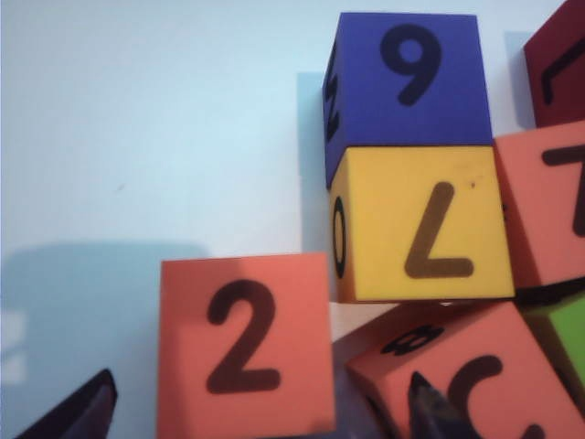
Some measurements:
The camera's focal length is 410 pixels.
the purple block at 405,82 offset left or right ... Right: 0.04 metres.
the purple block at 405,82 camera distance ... 0.14 metres.
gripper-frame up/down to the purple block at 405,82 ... Up: 0.05 metres.
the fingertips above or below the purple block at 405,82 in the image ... Below.
